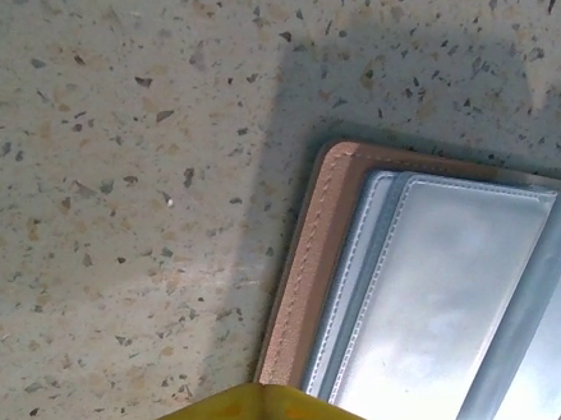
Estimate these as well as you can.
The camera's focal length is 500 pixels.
Input: What's the distance to point column 50, row 347 from the camera position (metres)? Digits only.
Output: 0.106
Input: Tell me whether point column 247, row 243 is closer to the camera than point column 30, row 248.
Output: no
Input: Is point column 42, row 148 nearer to the point the photo was taken from than point column 118, row 330?
Output: yes
